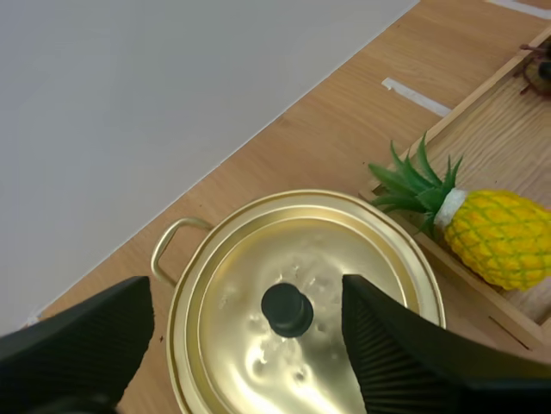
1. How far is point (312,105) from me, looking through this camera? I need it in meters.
It's 0.379 meters away.
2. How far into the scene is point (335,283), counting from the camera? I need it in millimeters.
Point (335,283) sits about 205 millimeters away.
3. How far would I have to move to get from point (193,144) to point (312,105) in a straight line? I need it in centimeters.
Roughly 14.1 centimeters in a straight line.
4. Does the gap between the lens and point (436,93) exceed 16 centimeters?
Yep
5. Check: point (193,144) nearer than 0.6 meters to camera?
Yep
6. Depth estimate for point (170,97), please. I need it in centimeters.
Depth: 28.8 centimeters.
